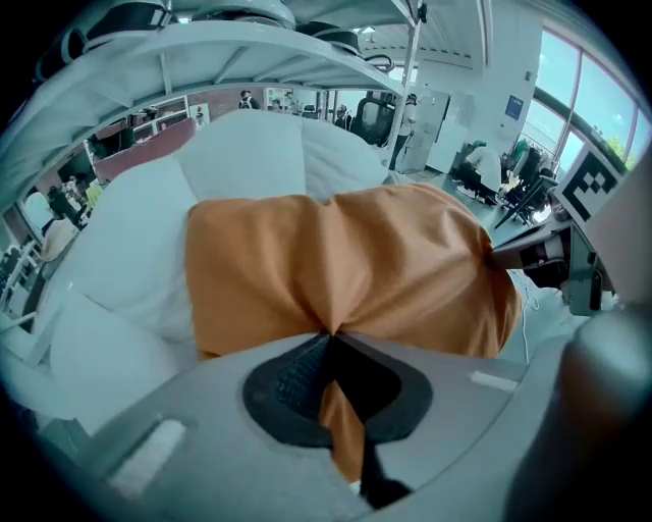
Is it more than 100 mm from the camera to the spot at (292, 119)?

Yep

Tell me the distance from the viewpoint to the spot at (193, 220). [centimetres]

15.9 cm

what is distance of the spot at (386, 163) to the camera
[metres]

0.815 m

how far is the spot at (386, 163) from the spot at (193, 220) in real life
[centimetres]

100.0 cm

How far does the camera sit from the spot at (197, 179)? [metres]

0.186 m

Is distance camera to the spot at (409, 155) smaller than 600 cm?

Yep

